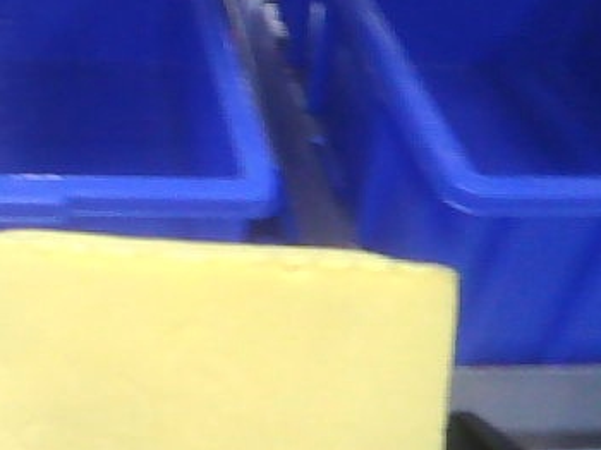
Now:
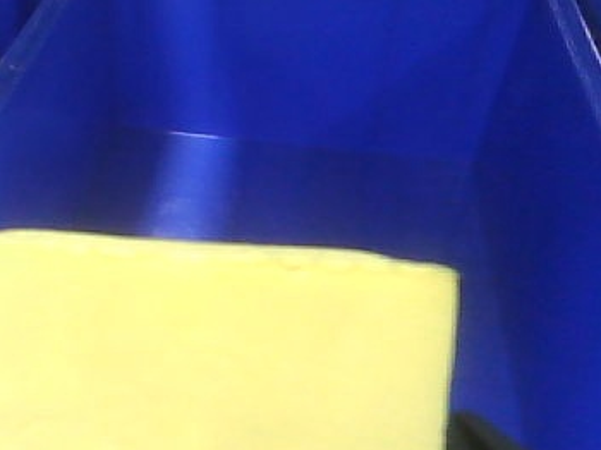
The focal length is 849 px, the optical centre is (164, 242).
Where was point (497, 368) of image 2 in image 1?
hidden
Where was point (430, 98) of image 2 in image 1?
[115, 14]
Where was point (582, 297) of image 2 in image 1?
[196, 123]
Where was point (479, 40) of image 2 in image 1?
out of view
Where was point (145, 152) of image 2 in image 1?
out of view
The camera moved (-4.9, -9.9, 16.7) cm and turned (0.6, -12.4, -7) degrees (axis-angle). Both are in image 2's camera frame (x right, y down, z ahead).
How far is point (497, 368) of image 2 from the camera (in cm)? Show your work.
In image 1: hidden, so can't triangulate
Depth by eye: about 53.5 cm
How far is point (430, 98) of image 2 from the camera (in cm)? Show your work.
In image 1: (115, 14)
Lens distortion: small
Without the rotation = (115, 14) rotated by (-0.6, 12.4, 7) degrees = (328, 27)
Disparity in x = 328 - 430 = -102 px
Pixels from centre = 328 - 164 = 164 px
Depth = (focal length * move right - pixels from centre * move ahead) / disparity = (849 * (-4.9) - 164 * 16.7) / (-102) = (-4160.1 - 2738.8) / (-102) = -6898.9 / (-102) = 67.6 cm
